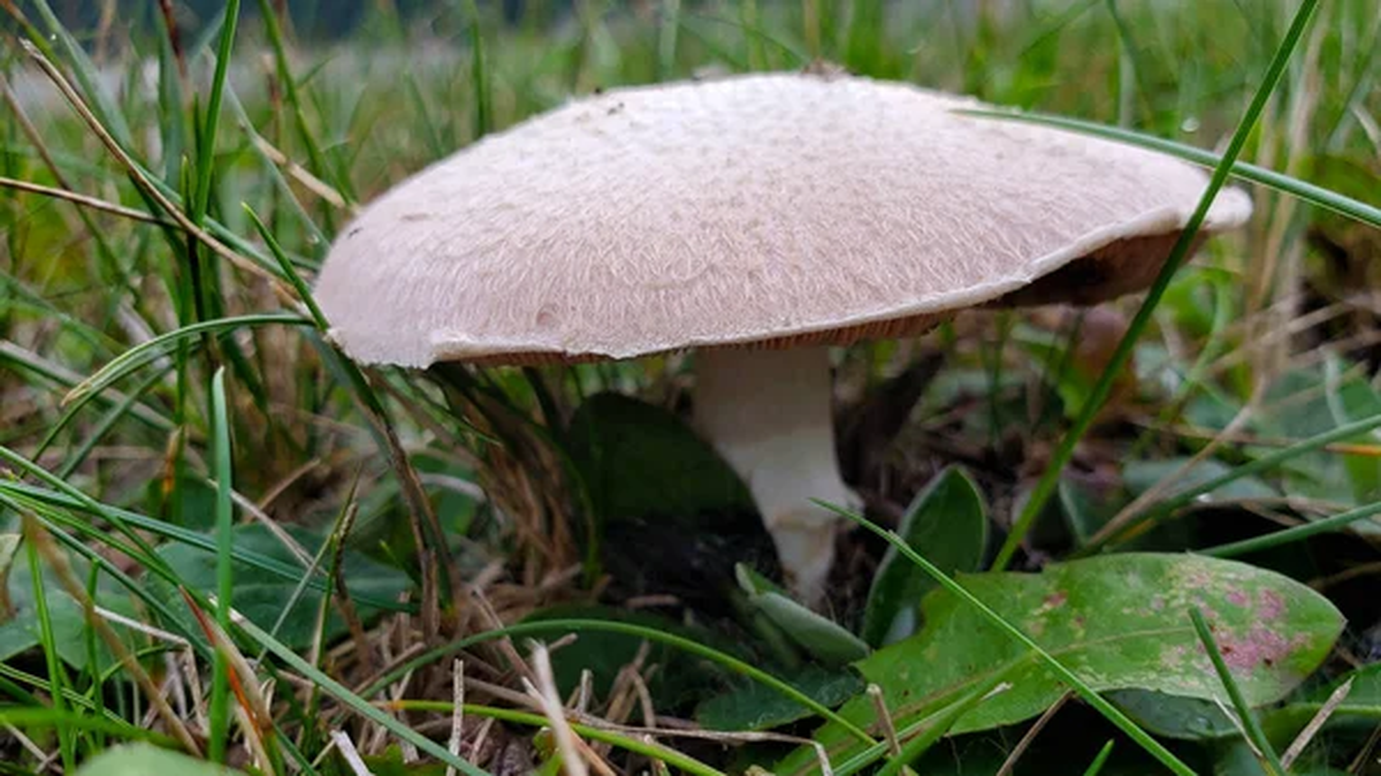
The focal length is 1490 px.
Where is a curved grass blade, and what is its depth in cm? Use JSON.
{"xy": [620, 629], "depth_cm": 13.6}
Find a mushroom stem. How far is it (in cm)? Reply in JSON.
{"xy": [779, 447], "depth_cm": 17.6}
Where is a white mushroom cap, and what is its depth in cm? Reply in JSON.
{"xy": [737, 226], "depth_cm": 13.7}
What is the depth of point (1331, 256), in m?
0.224
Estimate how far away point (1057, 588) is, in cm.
14.4
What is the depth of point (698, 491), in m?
0.174
